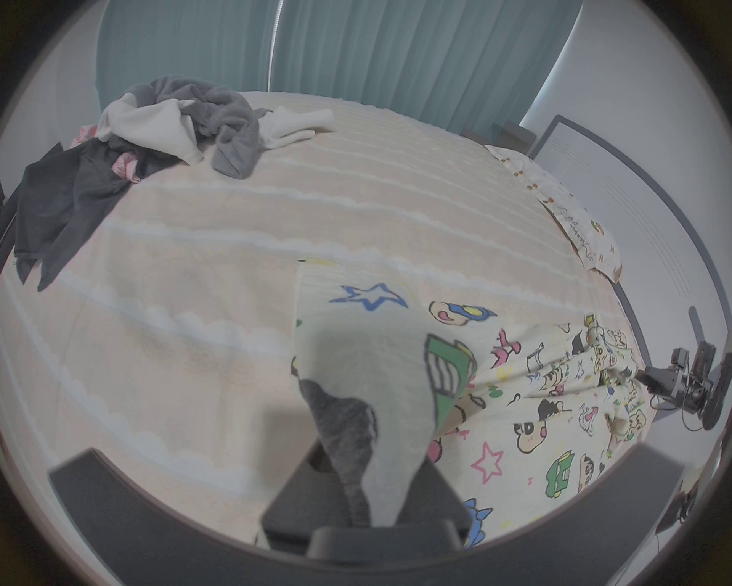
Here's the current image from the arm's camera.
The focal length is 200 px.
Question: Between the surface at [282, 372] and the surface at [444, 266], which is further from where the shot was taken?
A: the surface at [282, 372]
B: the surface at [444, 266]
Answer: B

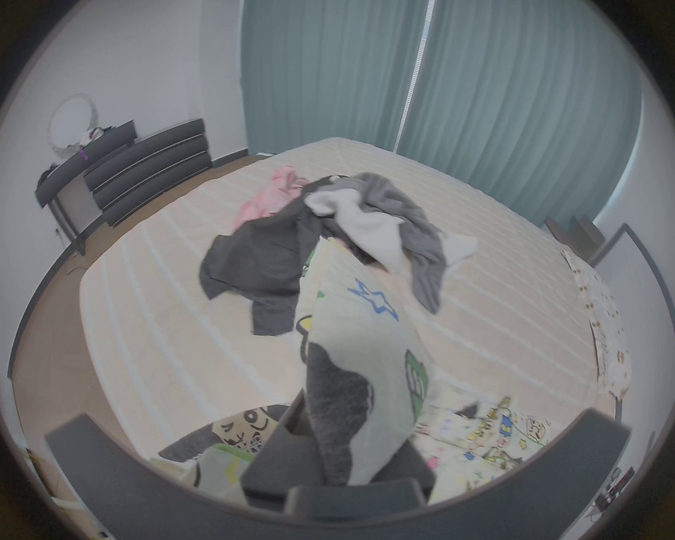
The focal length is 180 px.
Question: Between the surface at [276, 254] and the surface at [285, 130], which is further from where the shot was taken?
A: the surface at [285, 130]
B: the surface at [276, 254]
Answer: A

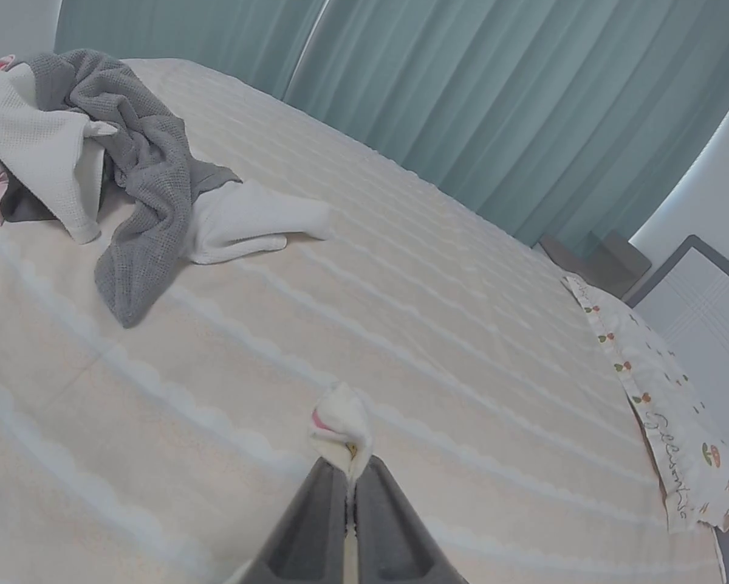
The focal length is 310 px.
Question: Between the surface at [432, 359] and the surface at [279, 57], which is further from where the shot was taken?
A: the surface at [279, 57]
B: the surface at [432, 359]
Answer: A

